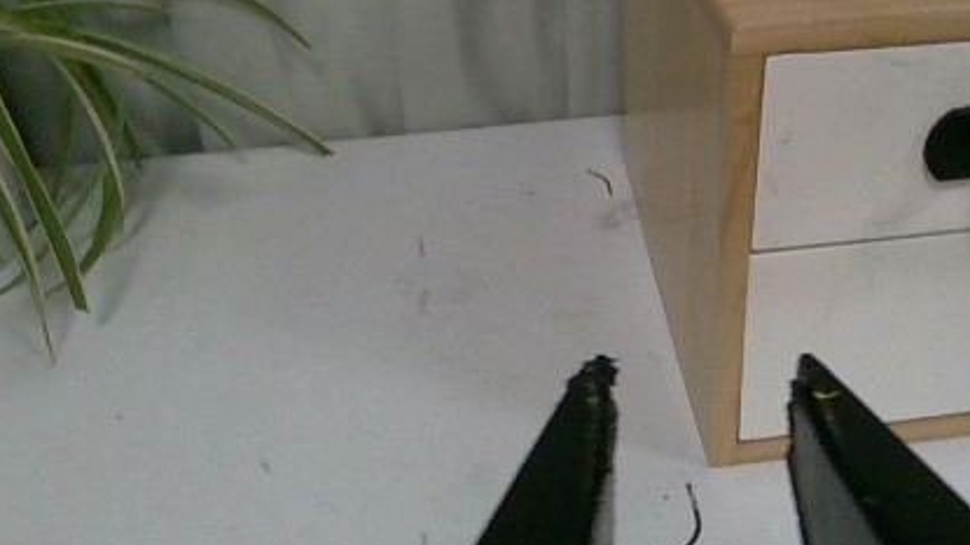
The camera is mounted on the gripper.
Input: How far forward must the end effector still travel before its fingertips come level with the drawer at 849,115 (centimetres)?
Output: 20.2 centimeters
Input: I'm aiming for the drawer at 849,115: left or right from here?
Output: Right
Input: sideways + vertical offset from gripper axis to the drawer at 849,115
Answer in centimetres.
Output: Right 7.9 centimeters; down 7.5 centimeters
